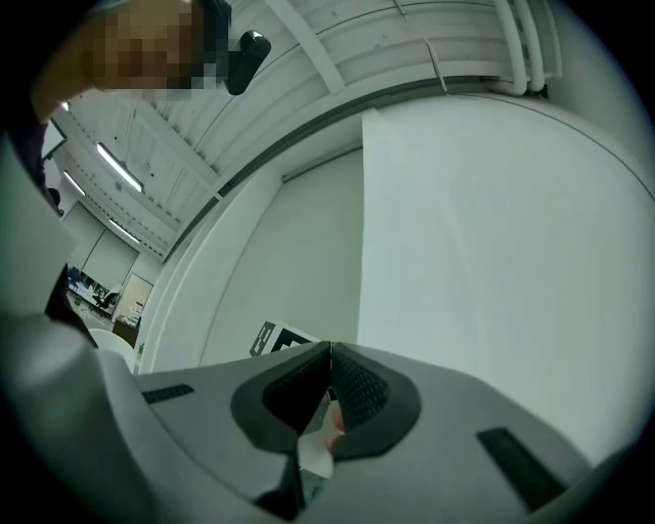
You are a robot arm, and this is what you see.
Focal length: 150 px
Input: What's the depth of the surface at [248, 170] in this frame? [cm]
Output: approx. 141.8 centimetres
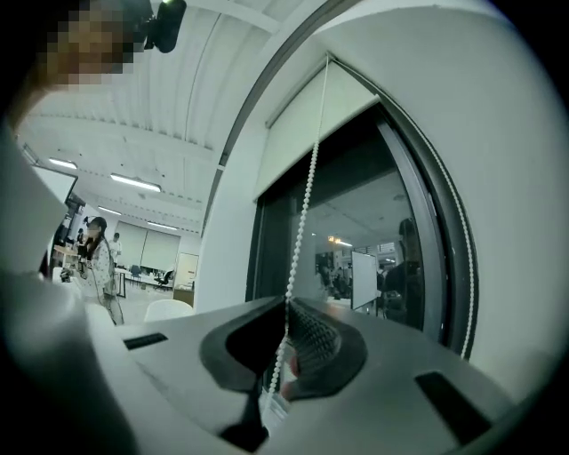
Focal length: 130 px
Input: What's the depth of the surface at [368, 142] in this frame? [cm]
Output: approx. 32.2 centimetres
